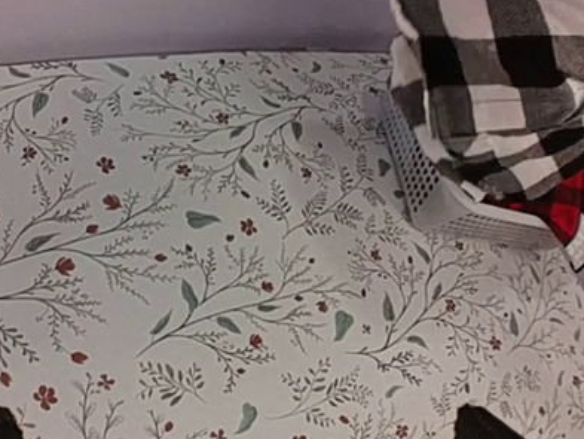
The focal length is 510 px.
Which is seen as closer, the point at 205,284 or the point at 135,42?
the point at 205,284

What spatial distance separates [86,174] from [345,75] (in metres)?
0.400

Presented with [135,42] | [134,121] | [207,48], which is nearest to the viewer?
[134,121]

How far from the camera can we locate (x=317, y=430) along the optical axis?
391mm

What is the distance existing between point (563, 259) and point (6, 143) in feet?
2.448

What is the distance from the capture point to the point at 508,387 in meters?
0.514

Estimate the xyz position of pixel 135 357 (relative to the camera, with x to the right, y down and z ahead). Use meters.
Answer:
(-0.114, 0.104, 0.355)

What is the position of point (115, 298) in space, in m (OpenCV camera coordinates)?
(-0.135, 0.062, 0.372)

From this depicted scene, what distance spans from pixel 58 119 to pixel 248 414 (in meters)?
0.310

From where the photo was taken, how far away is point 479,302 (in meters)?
0.560

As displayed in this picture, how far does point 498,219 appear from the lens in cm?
49.1

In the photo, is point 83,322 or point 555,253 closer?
point 83,322

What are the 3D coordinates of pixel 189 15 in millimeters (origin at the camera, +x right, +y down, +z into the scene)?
(-113, -229, 531)

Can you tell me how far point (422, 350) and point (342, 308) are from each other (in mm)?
98

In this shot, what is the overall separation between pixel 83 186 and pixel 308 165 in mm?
242

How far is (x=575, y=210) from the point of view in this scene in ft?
1.734

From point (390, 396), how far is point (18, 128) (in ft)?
1.364

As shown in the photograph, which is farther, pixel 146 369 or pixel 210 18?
pixel 210 18

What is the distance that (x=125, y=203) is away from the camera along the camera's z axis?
42.0 cm

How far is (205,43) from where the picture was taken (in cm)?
58.4

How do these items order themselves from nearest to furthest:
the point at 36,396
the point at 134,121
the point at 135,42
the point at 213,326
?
the point at 36,396 < the point at 213,326 < the point at 134,121 < the point at 135,42

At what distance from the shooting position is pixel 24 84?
0.431 metres

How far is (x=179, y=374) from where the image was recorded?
0.365 m
